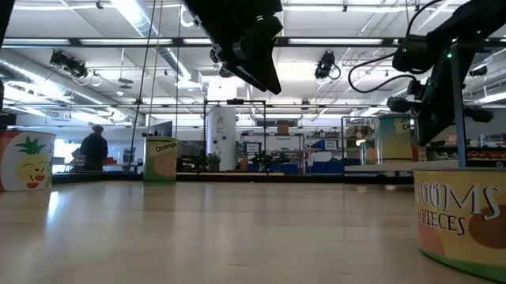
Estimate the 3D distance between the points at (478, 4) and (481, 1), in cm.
0.5
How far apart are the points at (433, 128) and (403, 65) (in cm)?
14.9
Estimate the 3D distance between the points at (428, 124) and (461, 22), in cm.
19.0
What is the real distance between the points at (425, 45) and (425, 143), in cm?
20.6
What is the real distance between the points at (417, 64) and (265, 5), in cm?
37.3
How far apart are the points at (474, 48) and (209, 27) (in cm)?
46.2
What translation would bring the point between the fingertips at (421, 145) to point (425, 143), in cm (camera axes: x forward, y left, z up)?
-1.0, -0.2, 0.4
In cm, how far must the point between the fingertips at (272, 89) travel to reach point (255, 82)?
3.2
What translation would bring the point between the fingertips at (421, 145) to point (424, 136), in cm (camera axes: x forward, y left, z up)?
-2.4, 1.0, 2.1
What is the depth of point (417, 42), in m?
0.527
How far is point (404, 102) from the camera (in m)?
0.525
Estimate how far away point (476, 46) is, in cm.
45.0
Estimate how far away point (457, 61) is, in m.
0.472
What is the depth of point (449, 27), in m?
0.470
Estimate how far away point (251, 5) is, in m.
0.330
